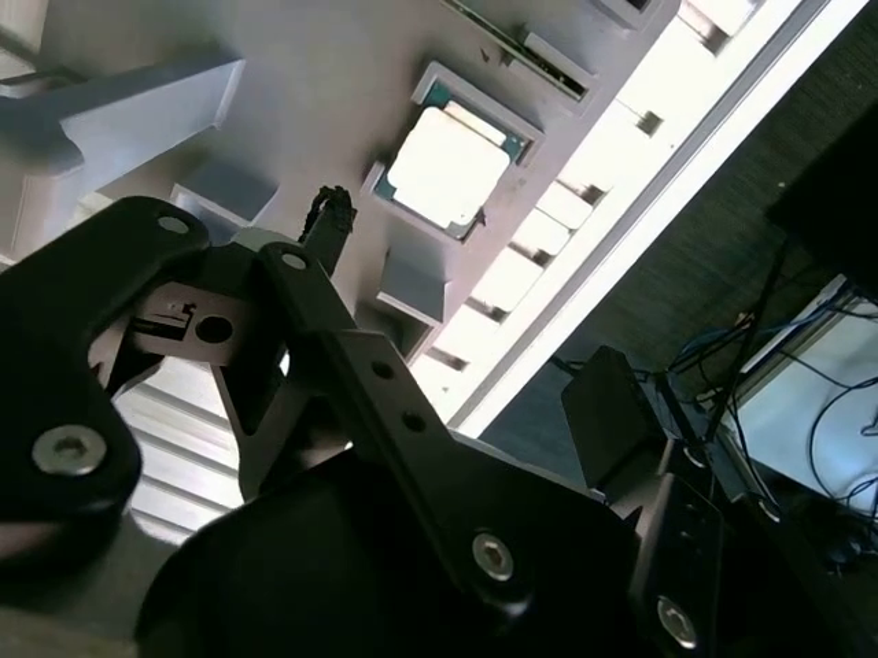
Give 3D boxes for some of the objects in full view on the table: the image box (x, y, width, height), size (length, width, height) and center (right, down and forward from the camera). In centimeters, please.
grey plastic block: [377, 252, 70, 74], [3.3, 0.6, 4.5], [-1.2, -2.1, 26.2] cm

